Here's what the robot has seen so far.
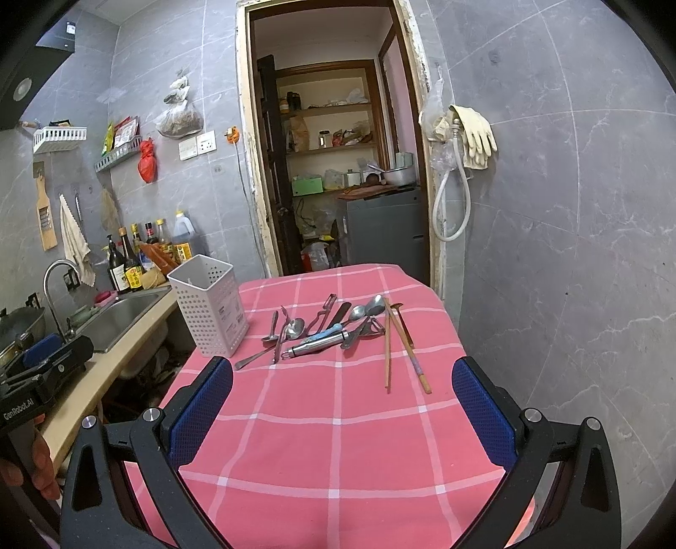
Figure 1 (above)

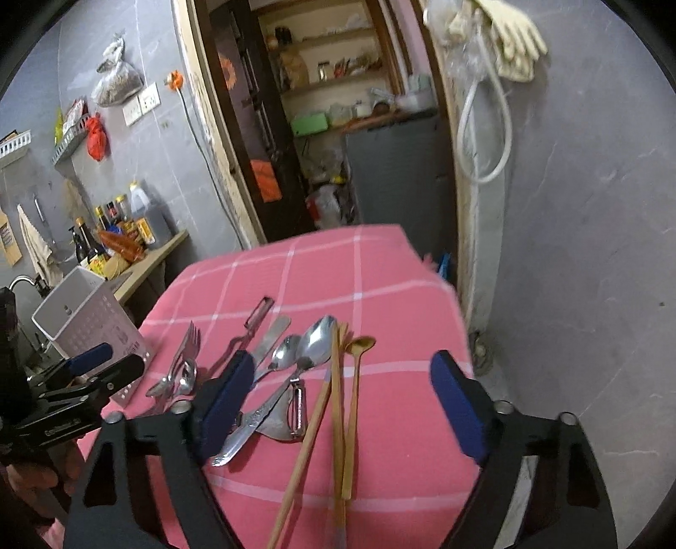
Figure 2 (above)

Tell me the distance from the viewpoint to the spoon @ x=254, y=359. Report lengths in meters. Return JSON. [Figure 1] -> {"estimate_m": 0.416}
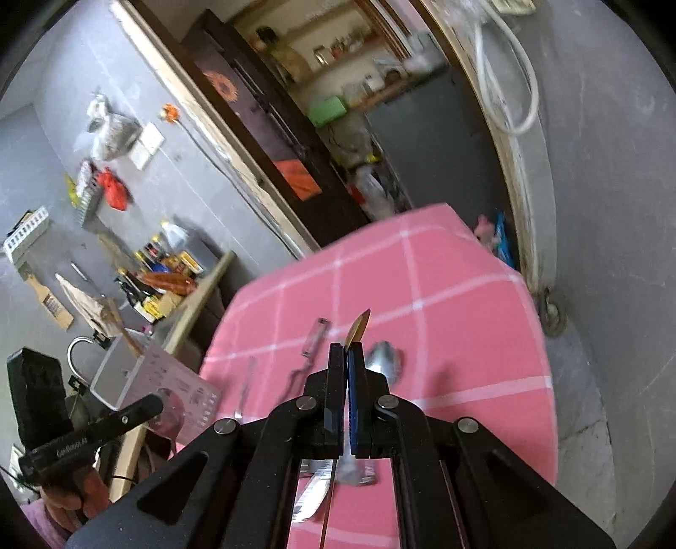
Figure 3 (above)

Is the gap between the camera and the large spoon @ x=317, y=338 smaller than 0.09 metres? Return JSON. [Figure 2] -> {"estimate": false}
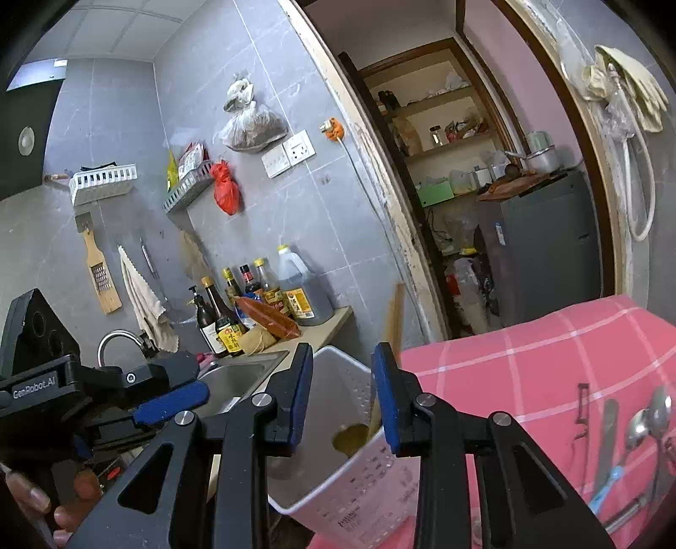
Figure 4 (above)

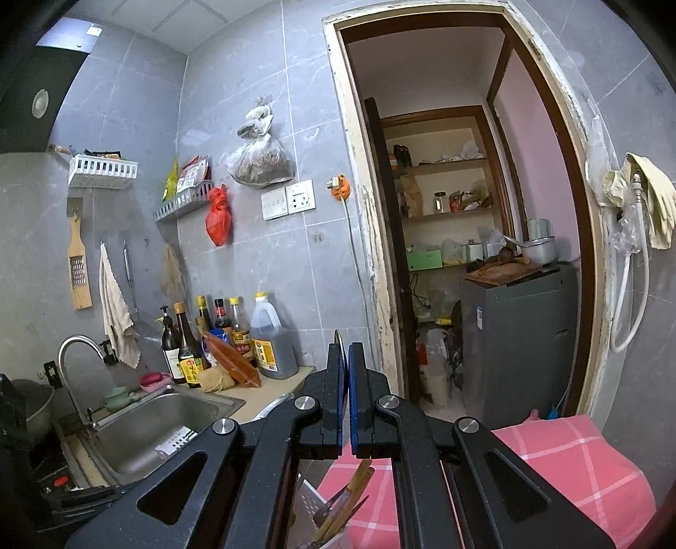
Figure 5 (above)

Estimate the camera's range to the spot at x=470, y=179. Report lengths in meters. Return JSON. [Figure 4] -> {"estimate_m": 1.594}
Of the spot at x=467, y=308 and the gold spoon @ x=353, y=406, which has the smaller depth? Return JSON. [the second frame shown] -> {"estimate": "gold spoon @ x=353, y=406"}
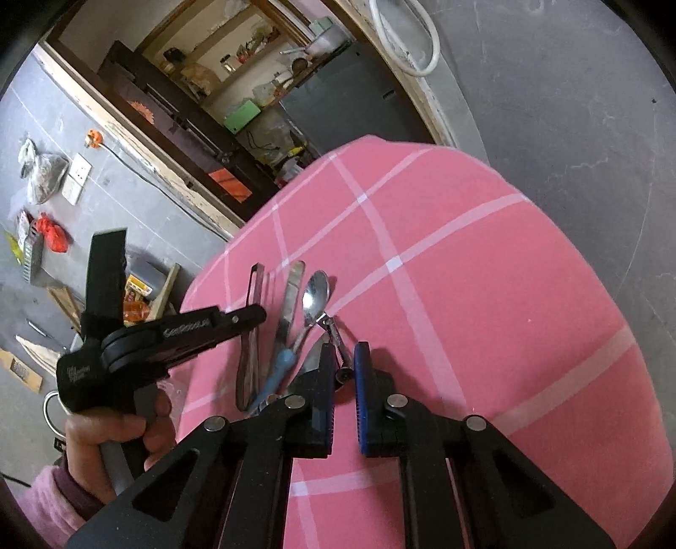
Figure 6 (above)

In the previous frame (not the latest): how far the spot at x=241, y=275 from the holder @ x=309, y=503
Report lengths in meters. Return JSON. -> {"estimate_m": 0.753}
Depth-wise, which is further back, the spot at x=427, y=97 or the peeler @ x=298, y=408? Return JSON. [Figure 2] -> {"estimate": "spot at x=427, y=97"}
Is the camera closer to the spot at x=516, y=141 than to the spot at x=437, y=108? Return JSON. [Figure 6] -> {"estimate": true}
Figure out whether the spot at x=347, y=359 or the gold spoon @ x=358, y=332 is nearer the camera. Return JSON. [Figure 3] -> {"estimate": "spot at x=347, y=359"}
